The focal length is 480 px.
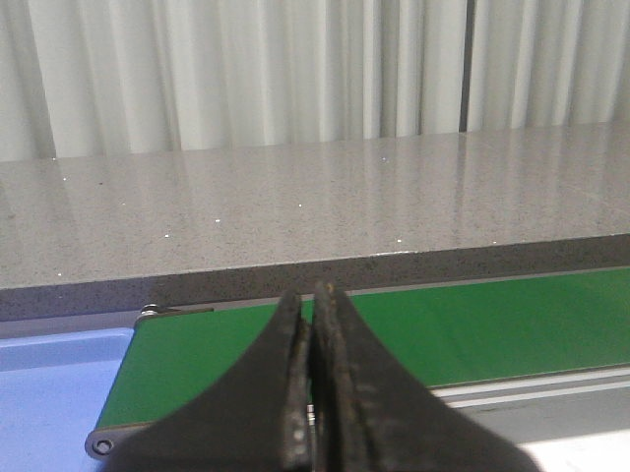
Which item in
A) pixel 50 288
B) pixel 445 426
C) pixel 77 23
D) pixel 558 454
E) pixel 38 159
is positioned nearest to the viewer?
pixel 445 426

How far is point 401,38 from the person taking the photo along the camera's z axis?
3.666 feet

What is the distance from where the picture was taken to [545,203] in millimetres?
692

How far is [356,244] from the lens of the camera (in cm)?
58.8

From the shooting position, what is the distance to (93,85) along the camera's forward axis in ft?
3.56

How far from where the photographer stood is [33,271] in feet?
1.84

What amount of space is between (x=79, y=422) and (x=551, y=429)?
435 millimetres

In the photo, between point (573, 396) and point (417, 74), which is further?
point (417, 74)

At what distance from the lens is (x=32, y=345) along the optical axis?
54.5cm

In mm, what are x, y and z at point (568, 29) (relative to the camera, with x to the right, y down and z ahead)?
(588, -429, 1133)

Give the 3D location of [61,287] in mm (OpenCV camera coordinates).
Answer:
(-279, 81, 534)

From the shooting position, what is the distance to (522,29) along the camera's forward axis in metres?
1.12

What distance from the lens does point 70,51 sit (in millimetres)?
1043

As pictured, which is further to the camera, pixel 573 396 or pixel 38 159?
pixel 38 159

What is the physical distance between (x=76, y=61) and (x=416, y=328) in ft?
3.16

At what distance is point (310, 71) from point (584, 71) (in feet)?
2.19

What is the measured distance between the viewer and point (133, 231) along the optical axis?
66.6 centimetres

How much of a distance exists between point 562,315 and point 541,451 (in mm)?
128

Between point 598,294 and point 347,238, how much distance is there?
0.28 meters

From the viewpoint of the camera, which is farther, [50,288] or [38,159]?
[38,159]

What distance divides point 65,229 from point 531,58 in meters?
1.05

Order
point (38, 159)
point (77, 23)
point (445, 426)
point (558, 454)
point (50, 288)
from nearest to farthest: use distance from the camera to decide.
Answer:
point (445, 426), point (558, 454), point (50, 288), point (77, 23), point (38, 159)

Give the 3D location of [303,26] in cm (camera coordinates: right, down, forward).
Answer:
(-2.7, -42.1, 108.4)
